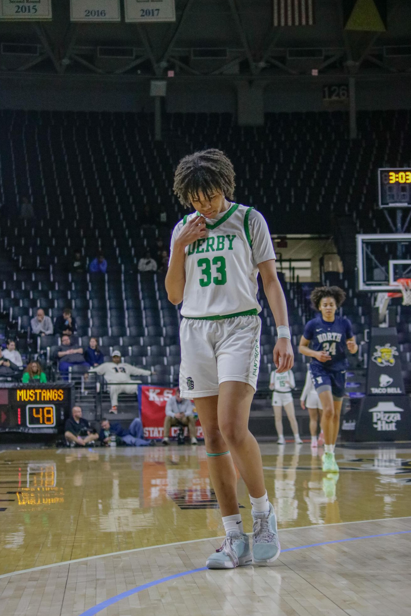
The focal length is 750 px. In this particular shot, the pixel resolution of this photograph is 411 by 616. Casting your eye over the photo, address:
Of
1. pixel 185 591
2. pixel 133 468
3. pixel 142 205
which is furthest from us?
pixel 142 205

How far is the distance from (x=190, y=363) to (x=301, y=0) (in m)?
19.3

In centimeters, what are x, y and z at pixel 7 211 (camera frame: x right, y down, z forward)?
(-619, -301, 2343)

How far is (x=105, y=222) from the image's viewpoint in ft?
76.0

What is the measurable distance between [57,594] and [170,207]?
21.7m

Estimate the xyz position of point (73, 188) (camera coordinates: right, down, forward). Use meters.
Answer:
(-4.30, -3.91, 24.43)

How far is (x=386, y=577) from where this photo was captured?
311cm

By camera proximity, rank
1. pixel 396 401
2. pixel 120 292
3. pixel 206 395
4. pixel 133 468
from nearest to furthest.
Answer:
1. pixel 206 395
2. pixel 133 468
3. pixel 396 401
4. pixel 120 292

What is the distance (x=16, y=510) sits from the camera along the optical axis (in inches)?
212

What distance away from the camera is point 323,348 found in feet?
26.2

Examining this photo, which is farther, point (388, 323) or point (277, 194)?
point (277, 194)

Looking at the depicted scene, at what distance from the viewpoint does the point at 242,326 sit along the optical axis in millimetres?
3592

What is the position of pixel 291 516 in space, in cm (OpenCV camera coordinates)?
(56, 135, 485)

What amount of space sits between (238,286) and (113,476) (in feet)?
15.8

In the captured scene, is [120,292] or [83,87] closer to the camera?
[120,292]

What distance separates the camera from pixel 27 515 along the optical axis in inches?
202

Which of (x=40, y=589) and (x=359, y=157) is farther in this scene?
(x=359, y=157)

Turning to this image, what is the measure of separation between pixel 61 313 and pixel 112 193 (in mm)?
7072

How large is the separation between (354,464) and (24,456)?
504 cm

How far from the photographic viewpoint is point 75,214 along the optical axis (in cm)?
2338

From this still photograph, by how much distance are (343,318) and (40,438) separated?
7115 mm

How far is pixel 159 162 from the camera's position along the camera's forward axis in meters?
25.6

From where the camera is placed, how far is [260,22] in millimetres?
24214
